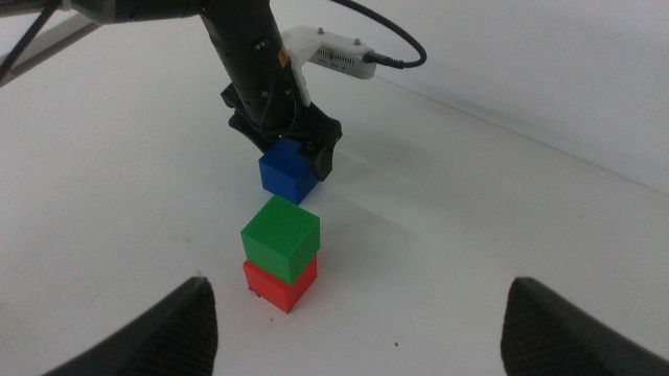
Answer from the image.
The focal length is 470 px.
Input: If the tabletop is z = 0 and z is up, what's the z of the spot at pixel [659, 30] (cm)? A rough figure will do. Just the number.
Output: 19
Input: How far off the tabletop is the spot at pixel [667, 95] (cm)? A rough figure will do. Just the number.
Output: 13
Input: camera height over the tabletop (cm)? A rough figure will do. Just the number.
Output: 43
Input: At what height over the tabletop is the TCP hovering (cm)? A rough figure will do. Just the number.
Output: 32
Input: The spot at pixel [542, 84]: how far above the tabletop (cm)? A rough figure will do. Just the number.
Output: 9
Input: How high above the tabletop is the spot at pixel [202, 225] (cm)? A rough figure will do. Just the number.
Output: 0
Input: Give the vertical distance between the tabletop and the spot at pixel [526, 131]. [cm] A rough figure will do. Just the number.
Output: 2
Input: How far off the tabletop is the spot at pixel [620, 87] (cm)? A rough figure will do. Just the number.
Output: 12
